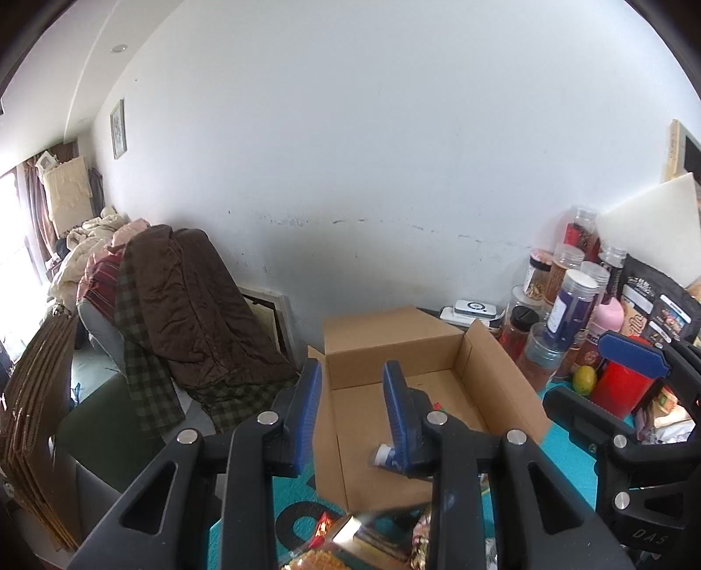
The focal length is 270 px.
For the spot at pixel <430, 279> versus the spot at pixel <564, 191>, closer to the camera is the spot at pixel <564, 191>.
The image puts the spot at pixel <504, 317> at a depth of 0.500 m.
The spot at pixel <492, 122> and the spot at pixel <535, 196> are 0.164 m apart.
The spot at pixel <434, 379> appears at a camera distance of 0.443 m.
